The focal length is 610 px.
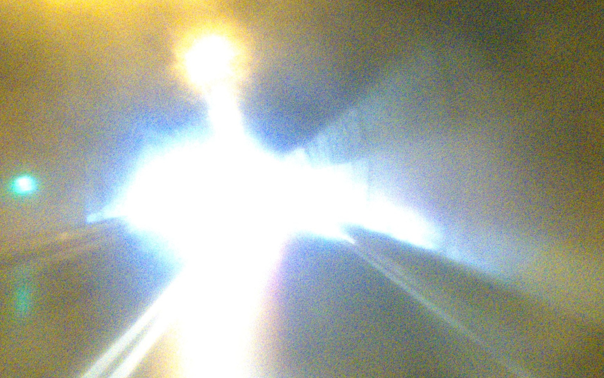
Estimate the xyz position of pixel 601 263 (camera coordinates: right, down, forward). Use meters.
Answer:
(3.40, 0.80, 6.95)

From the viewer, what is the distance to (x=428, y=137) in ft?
48.3

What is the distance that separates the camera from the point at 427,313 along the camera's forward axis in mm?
8139

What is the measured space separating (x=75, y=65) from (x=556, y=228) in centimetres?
1433

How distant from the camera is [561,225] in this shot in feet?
26.6

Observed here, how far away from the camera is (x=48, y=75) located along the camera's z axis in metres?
16.7

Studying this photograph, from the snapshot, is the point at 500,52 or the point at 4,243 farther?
the point at 4,243

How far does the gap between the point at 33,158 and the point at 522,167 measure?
43.5 ft

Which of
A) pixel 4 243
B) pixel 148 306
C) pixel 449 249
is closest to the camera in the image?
pixel 148 306

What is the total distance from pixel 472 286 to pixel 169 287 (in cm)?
455

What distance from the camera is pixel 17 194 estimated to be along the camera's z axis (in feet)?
51.8

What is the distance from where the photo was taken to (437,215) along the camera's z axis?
557 inches

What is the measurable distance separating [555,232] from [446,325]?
2164 mm

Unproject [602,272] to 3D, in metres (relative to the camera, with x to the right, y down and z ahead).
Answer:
(3.36, 0.89, 6.86)

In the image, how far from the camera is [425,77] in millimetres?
14142

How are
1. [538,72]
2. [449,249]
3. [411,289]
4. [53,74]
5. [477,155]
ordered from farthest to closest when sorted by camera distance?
[53,74], [449,249], [477,155], [411,289], [538,72]

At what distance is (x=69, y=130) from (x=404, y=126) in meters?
10.5

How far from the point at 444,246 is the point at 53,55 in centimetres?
1101

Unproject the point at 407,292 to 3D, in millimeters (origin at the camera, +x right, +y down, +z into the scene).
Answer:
(1632, 1532, 9493)

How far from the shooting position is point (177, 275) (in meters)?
10.1

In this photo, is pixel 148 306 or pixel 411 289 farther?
pixel 411 289

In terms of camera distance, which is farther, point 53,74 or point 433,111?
point 53,74

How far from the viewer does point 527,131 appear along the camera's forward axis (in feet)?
30.6
